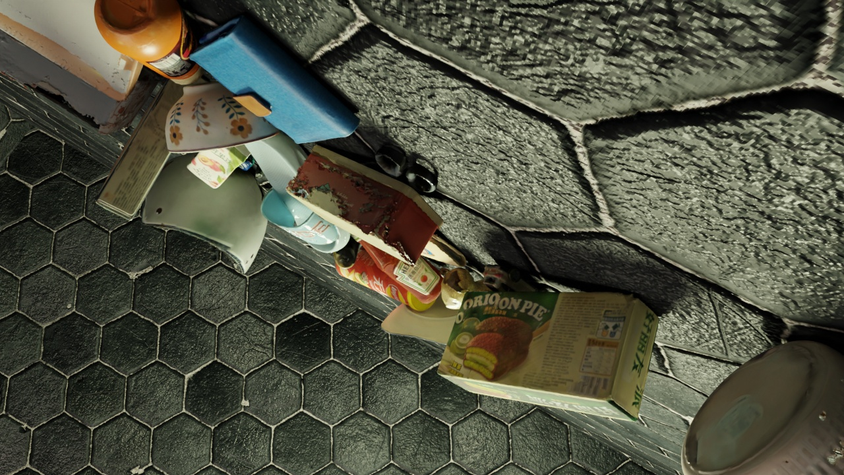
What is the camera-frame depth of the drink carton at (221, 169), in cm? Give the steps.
Edge pixels: (204, 183), (242, 145)
Physical size across the view ~ 7.6 cm
Size in pixels = sqrt((242 - 204)**2 + (183 - 145)**2) = 54 px
Focal length ~ 610 px
Depth = focal length * physical size / size in pixels = 610 * 7.6 / 54 = 85.9 cm
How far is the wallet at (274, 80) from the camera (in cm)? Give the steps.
Edge pixels: (213, 30), (343, 137)
Physical size across the view ~ 15.0 cm
Size in pixels = sqrt((343 - 213)**2 + (137 - 30)**2) = 168 px
Depth = focal length * physical size / size in pixels = 610 * 15.0 / 168 = 54.5 cm
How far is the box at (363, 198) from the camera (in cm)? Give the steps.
Edge pixels: (300, 167), (429, 240)
Physical size across the view ~ 16.4 cm
Size in pixels = sqrt((429 - 300)**2 + (240 - 167)**2) = 148 px
Depth = focal length * physical size / size in pixels = 610 * 16.4 / 148 = 67.6 cm
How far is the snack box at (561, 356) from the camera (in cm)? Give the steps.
Edge pixels: (452, 325), (650, 362)
Physical size across the view ~ 22.4 cm
Size in pixels = sqrt((650 - 452)**2 + (362 - 325)**2) = 201 px
Depth = focal length * physical size / size in pixels = 610 * 22.4 / 201 = 68.0 cm
